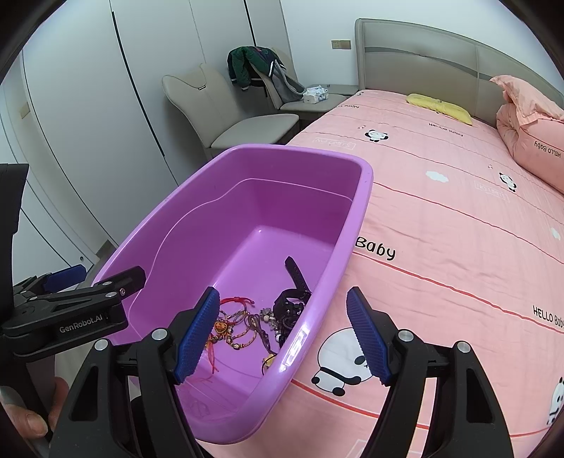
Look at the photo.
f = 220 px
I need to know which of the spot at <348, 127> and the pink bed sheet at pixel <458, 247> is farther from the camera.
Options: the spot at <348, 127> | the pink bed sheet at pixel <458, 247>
the spot at <348, 127>
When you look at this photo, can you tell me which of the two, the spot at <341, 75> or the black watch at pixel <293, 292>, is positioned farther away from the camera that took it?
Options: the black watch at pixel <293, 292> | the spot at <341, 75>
the spot at <341, 75>
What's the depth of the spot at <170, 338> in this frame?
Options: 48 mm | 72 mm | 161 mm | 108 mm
72 mm
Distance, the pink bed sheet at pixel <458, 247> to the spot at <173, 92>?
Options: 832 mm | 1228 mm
1228 mm
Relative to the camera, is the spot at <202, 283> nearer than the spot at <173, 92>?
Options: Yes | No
Yes
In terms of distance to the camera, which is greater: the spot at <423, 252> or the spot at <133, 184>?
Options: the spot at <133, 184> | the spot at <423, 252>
the spot at <133, 184>
